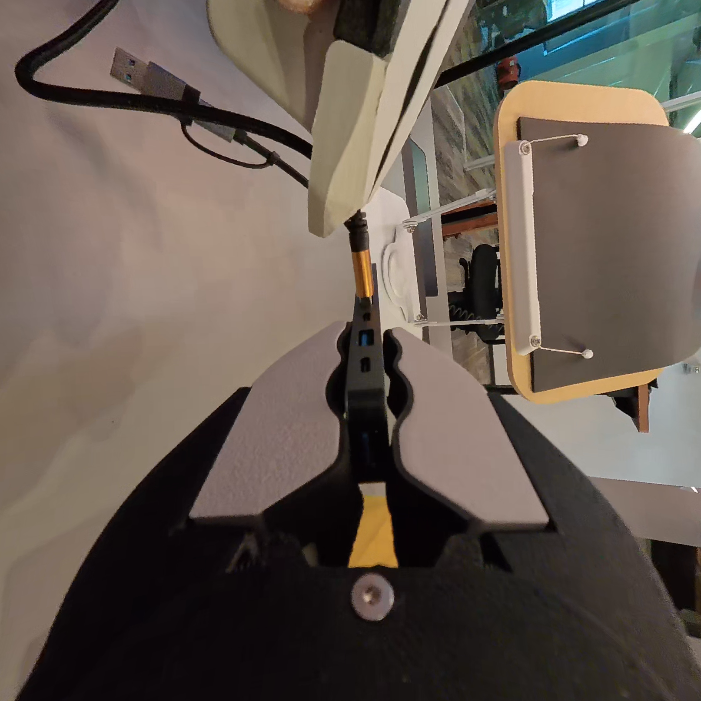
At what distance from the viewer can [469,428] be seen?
0.080m

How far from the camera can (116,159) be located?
0.195 metres

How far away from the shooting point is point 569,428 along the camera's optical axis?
4094mm

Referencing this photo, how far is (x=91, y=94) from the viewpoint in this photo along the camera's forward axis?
0.462 feet

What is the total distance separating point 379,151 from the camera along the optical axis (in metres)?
0.109

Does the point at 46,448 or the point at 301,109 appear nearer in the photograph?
the point at 301,109

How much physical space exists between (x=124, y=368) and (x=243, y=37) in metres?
0.159

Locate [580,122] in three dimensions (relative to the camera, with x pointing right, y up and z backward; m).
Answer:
(0.251, 0.245, -0.368)

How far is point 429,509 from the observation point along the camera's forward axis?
0.066 m

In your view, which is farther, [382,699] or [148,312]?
[148,312]

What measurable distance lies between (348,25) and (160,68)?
195 millimetres

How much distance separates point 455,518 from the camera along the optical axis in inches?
2.47

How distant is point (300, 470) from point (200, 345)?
0.182 meters

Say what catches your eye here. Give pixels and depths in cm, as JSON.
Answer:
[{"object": "loose USB-A connector", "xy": [146, 75], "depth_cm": 21.1}, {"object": "table", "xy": [89, 299], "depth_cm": 18.1}, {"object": "hub", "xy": [366, 373], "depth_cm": 9.6}, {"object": "orange plug", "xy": [363, 274], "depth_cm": 13.2}]

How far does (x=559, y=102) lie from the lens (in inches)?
14.27

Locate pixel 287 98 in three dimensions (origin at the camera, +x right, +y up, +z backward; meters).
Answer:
(-0.017, 0.073, -0.105)

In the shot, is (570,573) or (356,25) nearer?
(570,573)

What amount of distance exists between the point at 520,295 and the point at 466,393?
0.307m
